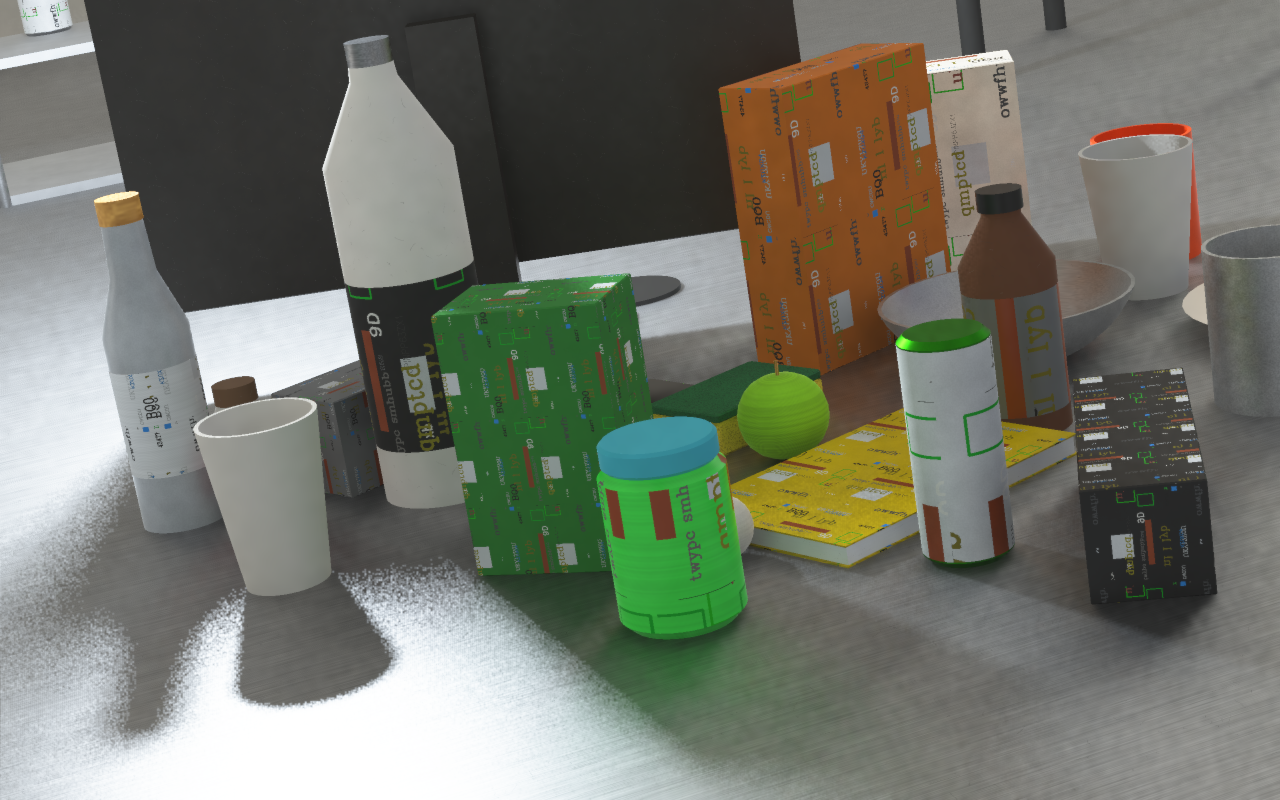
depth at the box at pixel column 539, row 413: 4.6 feet.
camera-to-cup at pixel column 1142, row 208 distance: 5.8 feet.
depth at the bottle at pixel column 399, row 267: 5.0 feet.
